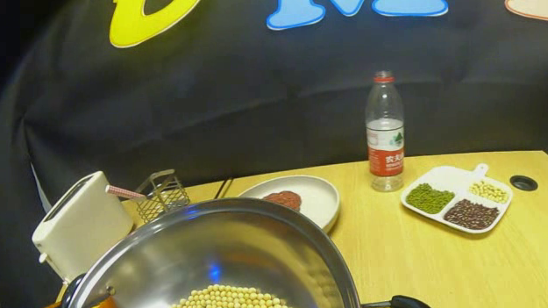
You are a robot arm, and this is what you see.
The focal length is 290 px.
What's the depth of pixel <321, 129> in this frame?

roughly 57.4 cm

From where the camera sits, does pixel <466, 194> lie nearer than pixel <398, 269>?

nope

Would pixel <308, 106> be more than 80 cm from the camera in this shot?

nope

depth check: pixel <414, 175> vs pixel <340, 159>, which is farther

pixel <340, 159>

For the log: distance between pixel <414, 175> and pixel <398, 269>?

roughly 24.5 cm

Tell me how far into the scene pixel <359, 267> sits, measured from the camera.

roughly 31.3 cm

